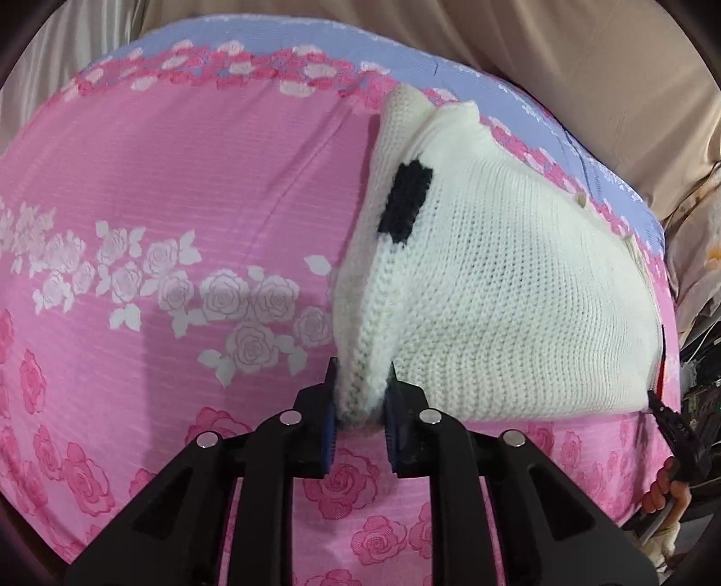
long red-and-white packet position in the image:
can't see any long red-and-white packet
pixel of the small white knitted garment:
(495,293)
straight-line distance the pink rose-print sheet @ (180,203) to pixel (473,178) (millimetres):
190
